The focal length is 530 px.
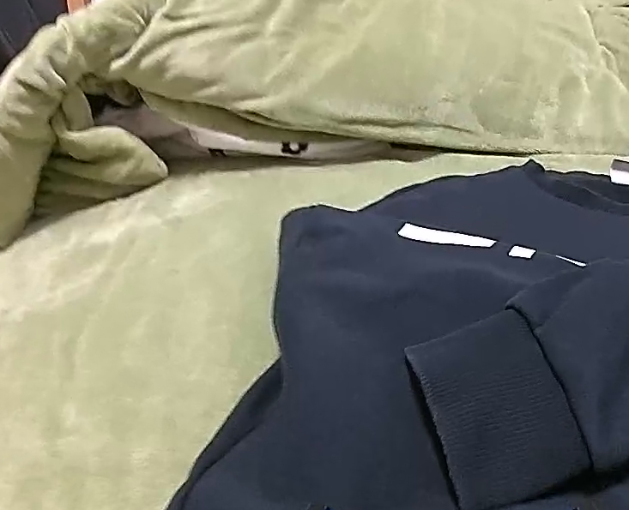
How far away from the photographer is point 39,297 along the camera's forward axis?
0.412m

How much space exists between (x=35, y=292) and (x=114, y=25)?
0.265 m

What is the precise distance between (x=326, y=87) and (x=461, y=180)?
16.6cm

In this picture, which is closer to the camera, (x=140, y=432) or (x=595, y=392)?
(x=595, y=392)

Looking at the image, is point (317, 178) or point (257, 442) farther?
point (317, 178)

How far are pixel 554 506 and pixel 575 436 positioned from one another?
0.095ft

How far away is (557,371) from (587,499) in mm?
53

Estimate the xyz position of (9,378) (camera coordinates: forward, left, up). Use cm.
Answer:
(32.2, 22.0, -6.8)

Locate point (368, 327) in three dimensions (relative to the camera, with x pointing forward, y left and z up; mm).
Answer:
(244, -25, -34)

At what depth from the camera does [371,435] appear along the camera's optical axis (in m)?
0.194

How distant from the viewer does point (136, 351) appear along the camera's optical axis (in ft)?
1.013

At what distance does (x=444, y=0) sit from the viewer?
20.36 inches

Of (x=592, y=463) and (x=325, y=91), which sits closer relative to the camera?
(x=592, y=463)

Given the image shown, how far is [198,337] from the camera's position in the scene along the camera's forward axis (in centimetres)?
30.6

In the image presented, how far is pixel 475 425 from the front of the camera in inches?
7.20

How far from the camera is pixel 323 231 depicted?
316 millimetres

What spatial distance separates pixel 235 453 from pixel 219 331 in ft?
0.386

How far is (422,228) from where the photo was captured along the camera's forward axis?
313 millimetres

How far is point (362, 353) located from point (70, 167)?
478 millimetres

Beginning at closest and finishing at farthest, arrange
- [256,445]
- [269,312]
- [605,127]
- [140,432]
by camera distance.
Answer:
[256,445] → [140,432] → [269,312] → [605,127]

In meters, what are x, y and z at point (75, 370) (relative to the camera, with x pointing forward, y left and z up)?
(0.308, 0.155, -0.062)

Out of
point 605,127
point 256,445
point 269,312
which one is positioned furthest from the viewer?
point 605,127

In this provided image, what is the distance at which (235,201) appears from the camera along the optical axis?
0.470 metres
